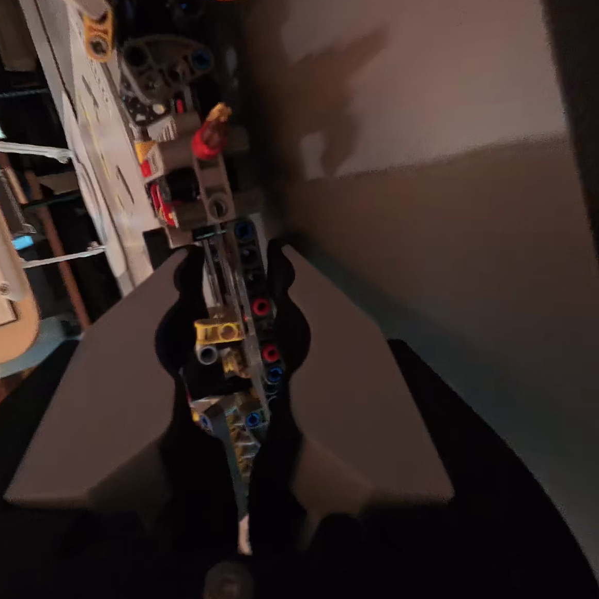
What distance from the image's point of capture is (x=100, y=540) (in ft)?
0.19

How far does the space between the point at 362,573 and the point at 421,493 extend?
1.9 centimetres

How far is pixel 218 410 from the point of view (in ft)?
0.49

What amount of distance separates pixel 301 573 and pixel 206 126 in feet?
0.34

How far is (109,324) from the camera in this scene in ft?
0.31

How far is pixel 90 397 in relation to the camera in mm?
75

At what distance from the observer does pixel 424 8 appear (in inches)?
3.13

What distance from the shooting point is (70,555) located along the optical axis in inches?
2.06

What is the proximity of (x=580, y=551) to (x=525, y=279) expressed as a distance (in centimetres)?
4.2

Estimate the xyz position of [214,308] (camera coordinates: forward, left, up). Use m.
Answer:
(0.144, 0.031, -0.003)

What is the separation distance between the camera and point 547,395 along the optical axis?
0.09 metres

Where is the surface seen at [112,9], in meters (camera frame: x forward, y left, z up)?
(0.104, 0.050, 0.077)

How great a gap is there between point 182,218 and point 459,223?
74 millimetres

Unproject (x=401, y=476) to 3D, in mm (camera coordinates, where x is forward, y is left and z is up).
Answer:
(70, -15, -28)

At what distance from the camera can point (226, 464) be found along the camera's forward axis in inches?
5.63

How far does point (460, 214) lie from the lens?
8.8cm
